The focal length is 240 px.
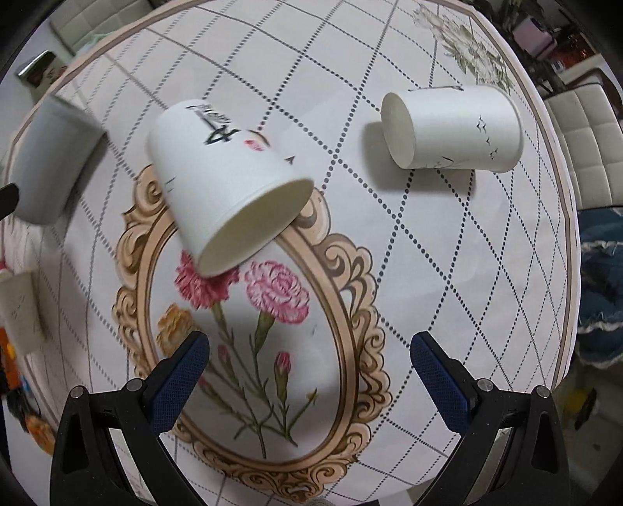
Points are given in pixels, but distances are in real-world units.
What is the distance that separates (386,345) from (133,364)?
0.210 meters

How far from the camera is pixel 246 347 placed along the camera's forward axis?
15.6 cm

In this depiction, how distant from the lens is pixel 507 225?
0.164 metres

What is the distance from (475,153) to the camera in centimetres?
11.0

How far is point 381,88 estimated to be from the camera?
149mm

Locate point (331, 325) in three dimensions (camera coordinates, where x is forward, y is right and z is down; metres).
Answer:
(0.159, 0.015, 0.041)

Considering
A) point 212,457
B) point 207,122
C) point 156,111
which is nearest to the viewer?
point 207,122

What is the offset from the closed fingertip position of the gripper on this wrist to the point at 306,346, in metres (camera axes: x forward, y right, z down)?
(0.030, -0.003, 0.020)

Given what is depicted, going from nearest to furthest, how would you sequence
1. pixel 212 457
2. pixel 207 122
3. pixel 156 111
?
pixel 207 122 < pixel 156 111 < pixel 212 457

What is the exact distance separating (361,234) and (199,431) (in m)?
0.215

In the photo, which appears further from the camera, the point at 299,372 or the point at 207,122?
the point at 299,372

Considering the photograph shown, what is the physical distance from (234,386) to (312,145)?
0.183 meters

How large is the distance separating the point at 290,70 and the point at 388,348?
0.747ft

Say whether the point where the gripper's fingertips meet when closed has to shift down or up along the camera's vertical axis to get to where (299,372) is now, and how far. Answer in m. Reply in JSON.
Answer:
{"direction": "down", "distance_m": 0.041}

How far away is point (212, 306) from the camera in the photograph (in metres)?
0.153

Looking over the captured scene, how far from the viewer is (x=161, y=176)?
97mm

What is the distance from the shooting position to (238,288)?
15.3 cm

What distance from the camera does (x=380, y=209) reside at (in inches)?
6.13

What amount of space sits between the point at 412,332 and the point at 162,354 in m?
0.194

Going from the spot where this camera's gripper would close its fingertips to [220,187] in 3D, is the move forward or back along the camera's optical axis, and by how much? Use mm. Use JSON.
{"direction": "back", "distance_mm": 46}

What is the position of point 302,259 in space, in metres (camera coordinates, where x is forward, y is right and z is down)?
(0.154, -0.004, -0.003)

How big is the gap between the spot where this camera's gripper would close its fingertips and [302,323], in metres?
0.029

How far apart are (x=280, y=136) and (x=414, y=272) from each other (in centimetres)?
13.4

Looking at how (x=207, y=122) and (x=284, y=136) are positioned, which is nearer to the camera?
(x=207, y=122)

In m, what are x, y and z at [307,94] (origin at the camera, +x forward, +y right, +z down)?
(0.146, -0.002, -0.126)

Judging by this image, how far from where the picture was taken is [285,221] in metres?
0.138

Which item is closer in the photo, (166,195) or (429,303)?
(166,195)
